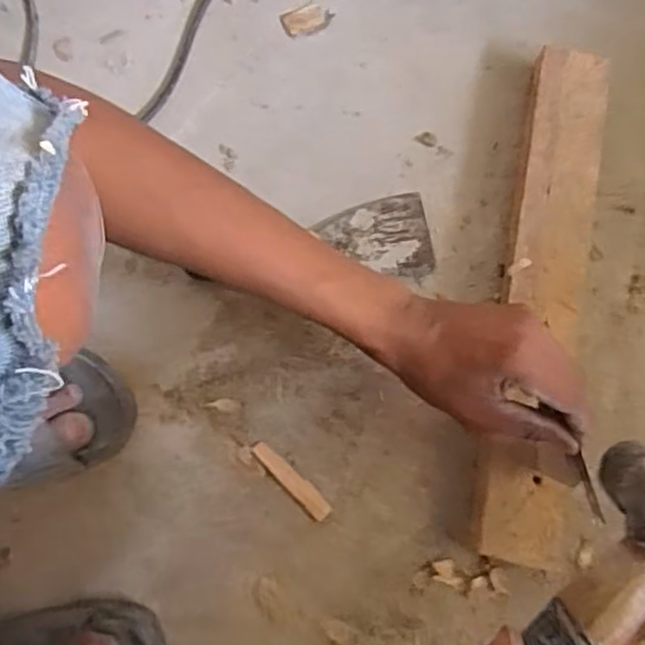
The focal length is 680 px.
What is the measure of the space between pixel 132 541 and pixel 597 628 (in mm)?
359

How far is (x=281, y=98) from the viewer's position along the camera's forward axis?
0.594 meters

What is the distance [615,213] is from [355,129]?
0.772ft

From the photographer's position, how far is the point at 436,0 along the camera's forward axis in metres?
0.600

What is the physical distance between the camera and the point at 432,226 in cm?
56.8

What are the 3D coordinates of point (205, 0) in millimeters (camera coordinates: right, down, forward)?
(-107, -302, 608)

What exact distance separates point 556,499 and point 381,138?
321 mm

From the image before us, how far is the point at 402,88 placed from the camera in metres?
0.589

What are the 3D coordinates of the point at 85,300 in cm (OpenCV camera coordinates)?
(-6.7, -0.8, 20.2)

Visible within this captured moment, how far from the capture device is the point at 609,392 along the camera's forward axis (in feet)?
1.771

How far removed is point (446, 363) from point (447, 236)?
0.645 ft

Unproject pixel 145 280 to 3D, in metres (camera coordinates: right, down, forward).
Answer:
(-0.143, -0.040, 0.569)

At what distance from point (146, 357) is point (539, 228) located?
1.073 feet

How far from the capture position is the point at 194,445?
0.547m

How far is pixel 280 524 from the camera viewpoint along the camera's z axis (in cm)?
53.3

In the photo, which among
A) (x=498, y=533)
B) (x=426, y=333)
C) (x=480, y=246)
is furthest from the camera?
(x=480, y=246)

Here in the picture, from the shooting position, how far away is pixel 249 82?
1.963 feet

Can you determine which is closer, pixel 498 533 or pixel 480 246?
pixel 498 533

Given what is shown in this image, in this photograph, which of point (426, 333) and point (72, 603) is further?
point (72, 603)

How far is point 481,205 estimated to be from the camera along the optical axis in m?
0.568

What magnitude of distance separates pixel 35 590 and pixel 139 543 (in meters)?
0.078

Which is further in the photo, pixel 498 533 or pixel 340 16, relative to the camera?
pixel 340 16

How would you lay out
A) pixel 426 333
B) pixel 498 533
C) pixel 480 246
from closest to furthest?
pixel 426 333, pixel 498 533, pixel 480 246
